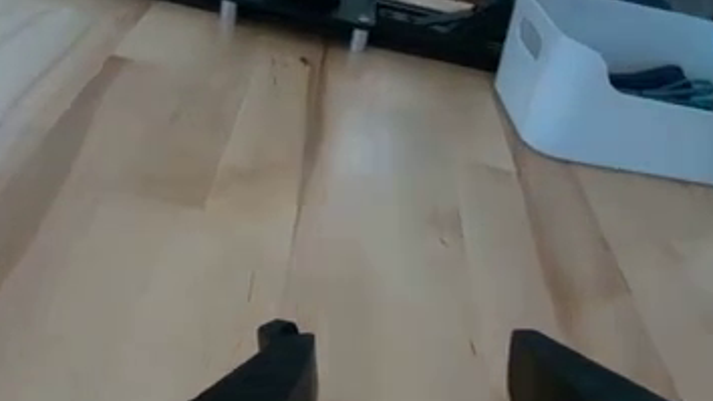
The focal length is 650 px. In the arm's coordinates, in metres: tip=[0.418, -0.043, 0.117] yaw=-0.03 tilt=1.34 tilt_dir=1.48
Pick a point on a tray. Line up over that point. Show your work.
Tray: at (601, 95)
Spot straight below the gripper: below the image
Offset right in the image ≈ 0.158 m
Offset up in the image ≈ 0.332 m
Image right, in the arm's axes = (cos(yaw), sin(yaw)) = (cos(-0.03), sin(-0.03)) = (1.000, -0.030)
Image up, in the arm's axes = (-sin(yaw), cos(yaw)) = (0.030, 1.000)
Move = offset right × image right + offset up × image up = 0.158 × (1.000, -0.030) + 0.332 × (0.030, 1.000) = (0.168, 0.327) m
Target = tip + move = (0.418, -0.043) + (0.168, 0.327) = (0.586, 0.284) m
Distance to move = √(0.168² + 0.327²) = 0.368 m
Lined up before moving (within 0.02 m)? 0.368 ≥ 0.02, so no
